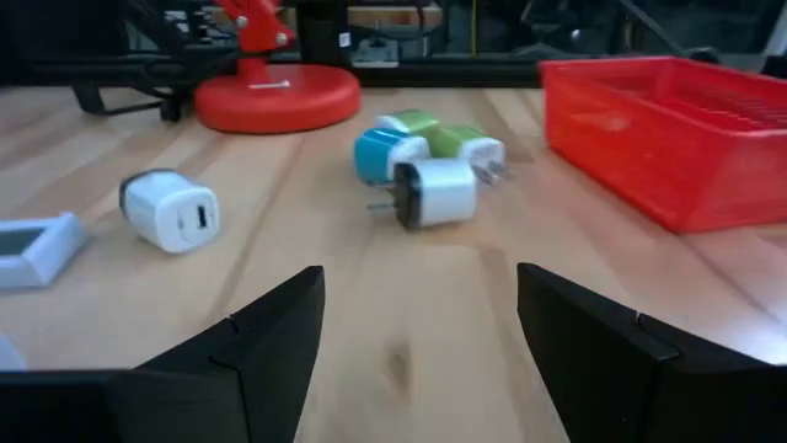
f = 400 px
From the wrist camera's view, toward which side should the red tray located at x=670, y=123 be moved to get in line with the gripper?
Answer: Left
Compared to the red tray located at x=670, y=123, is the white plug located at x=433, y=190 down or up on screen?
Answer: Down
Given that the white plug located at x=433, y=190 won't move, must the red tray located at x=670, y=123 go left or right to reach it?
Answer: Left
